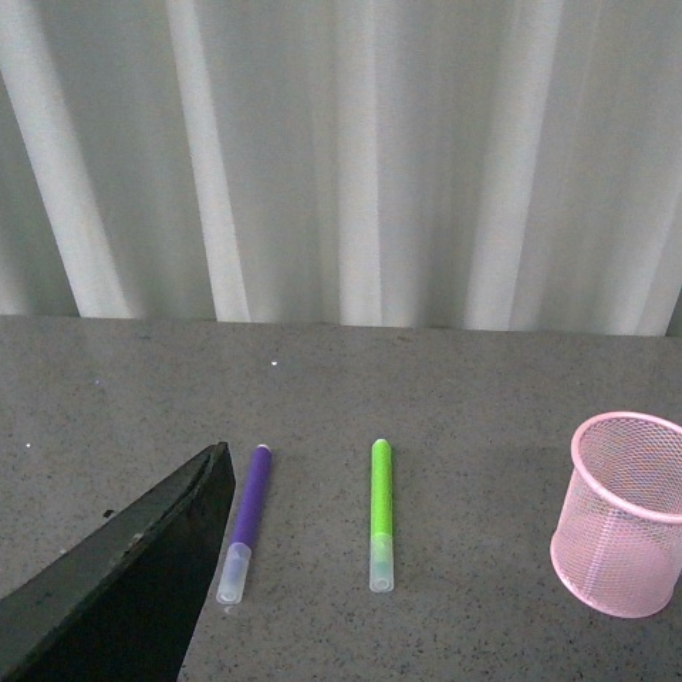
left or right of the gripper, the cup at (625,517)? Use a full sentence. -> With respect to the fingers, the cup at (625,517) is located on the right.
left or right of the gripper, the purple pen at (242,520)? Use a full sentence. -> With respect to the fingers, the purple pen at (242,520) is located on the left.
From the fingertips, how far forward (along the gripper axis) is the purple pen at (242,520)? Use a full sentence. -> Projected onto the approach axis, the distance from the fingertips to the purple pen at (242,520) comes to 0.210 m.
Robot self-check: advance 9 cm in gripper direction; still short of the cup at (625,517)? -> yes
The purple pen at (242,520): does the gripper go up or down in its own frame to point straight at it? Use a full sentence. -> For pointing at the purple pen at (242,520), the required vertical shift in the end effector's frame is down.
